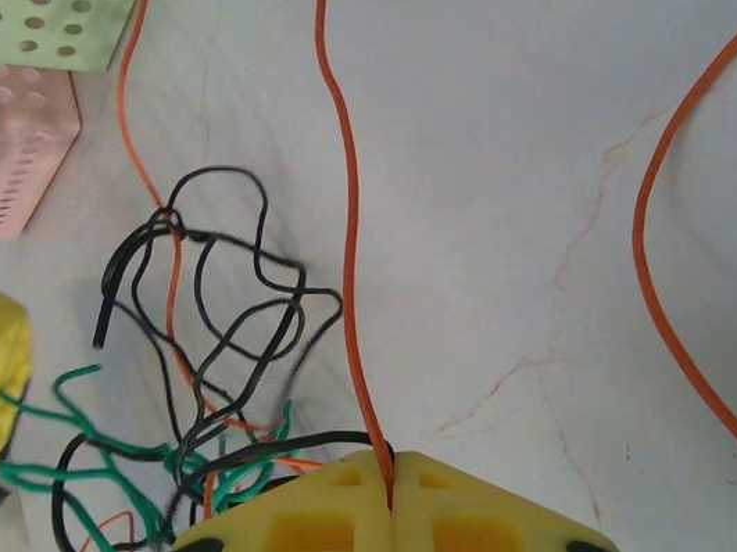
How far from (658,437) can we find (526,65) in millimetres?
82

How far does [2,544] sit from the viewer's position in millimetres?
648

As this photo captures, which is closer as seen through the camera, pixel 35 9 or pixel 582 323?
pixel 582 323

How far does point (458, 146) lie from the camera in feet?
0.434

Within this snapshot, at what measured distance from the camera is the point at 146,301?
28.2 cm

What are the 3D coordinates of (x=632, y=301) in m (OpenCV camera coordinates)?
(0.052, 0.005, 0.106)

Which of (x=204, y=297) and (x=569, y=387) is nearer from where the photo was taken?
(x=569, y=387)

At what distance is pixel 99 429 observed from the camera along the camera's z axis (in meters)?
0.362

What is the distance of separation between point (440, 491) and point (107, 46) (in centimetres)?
27.4

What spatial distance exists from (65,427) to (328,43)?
0.391m

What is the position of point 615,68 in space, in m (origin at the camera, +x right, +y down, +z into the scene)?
(0.048, -0.040, 0.104)

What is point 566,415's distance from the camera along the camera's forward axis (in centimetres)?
11.8

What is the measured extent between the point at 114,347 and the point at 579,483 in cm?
28.4

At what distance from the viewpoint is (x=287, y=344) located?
192 mm

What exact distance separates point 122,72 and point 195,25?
2.96 inches

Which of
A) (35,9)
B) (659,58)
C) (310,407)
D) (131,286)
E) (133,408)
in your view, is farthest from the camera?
(133,408)

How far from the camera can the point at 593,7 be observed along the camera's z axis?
10.6 cm

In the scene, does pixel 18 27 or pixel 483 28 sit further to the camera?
pixel 18 27

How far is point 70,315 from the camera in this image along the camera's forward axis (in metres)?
0.381

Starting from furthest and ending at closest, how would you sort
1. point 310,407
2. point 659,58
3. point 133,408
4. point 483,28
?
point 133,408 → point 310,407 → point 483,28 → point 659,58

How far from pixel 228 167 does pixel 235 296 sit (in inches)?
1.96

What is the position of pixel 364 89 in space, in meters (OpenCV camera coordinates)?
(-0.001, -0.052, 0.154)

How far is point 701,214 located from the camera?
0.313 feet
